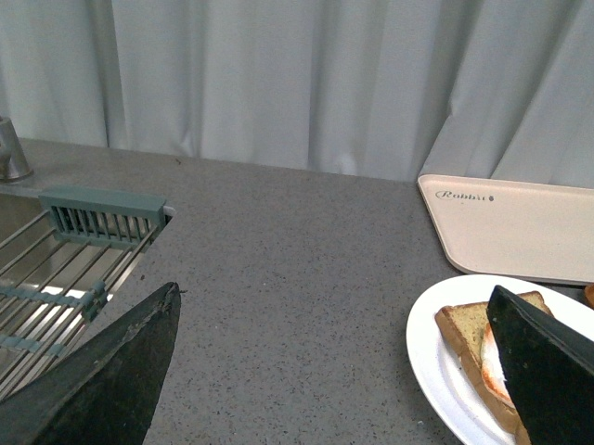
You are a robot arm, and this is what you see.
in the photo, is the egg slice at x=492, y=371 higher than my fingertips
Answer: No.
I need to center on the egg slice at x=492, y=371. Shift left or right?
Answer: Right.
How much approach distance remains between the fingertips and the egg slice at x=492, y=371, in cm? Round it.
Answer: 13 cm or so.
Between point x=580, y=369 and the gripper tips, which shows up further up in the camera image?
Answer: The gripper tips are further up in the camera image.
